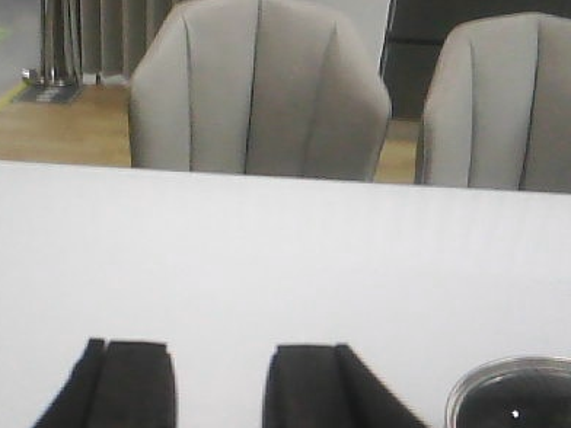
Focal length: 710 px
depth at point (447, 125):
1.31 m
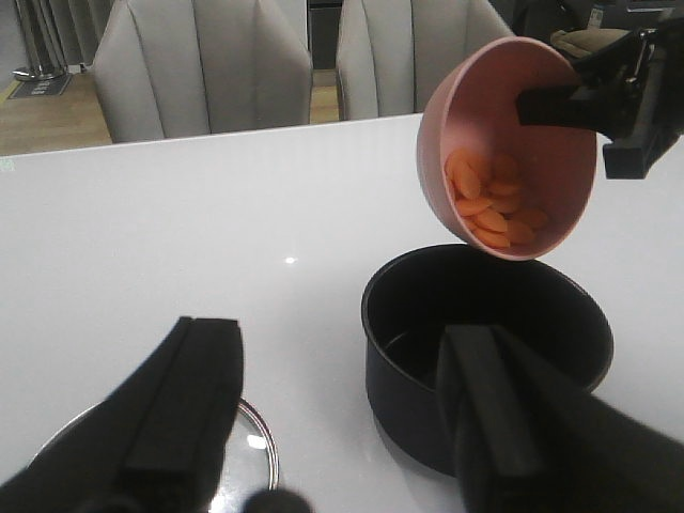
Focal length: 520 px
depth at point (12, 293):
0.53 m
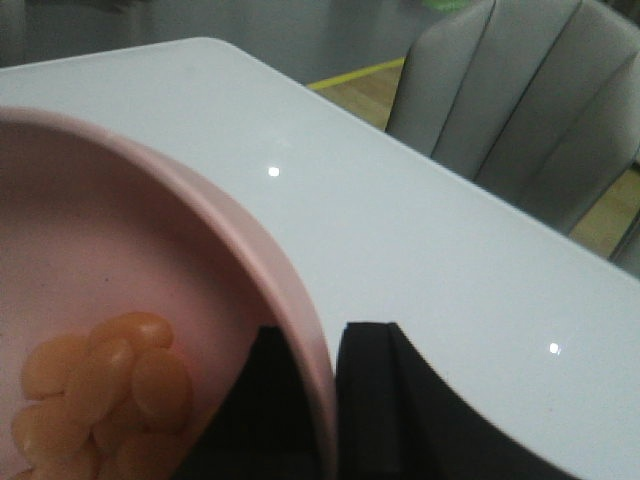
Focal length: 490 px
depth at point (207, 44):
0.81 m
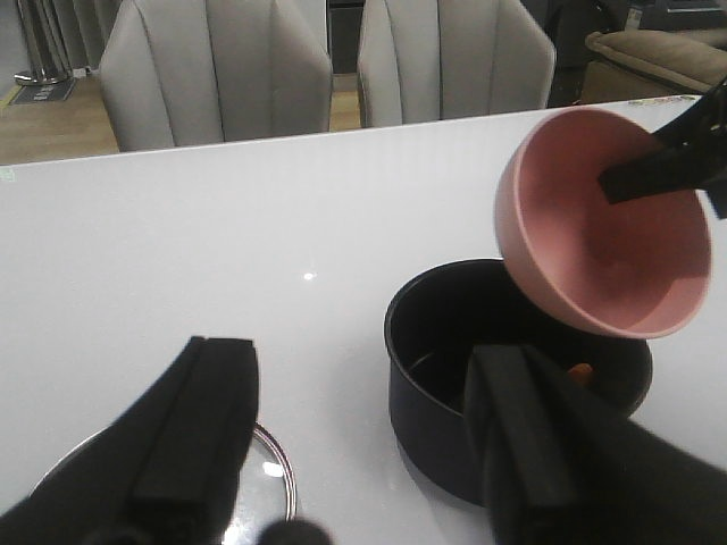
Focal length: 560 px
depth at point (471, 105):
1.38 m
